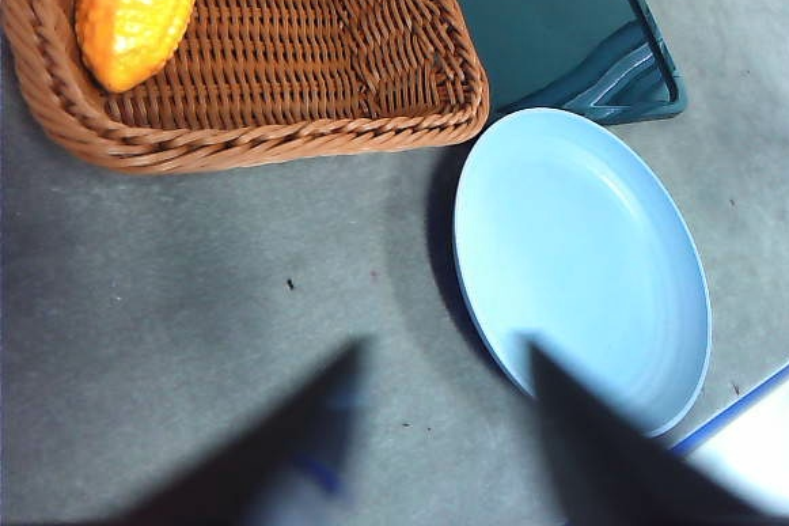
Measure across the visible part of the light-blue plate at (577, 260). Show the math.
Actual size ≈ 20.1 cm
Edges: (503, 118), (659, 432)
Apparent size = √((659 − 503)² + (432 − 118)²) = 351 px
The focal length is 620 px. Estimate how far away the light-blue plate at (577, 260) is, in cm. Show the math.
Depth = focal length × actual size ÷ apparent size = 620 × 20.1 ÷ 351 = 35.5 cm
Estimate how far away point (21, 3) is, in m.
0.204
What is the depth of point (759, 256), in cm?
51.6
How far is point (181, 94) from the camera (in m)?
0.280
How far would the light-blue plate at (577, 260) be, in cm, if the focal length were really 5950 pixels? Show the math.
Depth = focal length × actual size ÷ apparent size = 5950 × 20.1 ÷ 351 = 340.7 cm
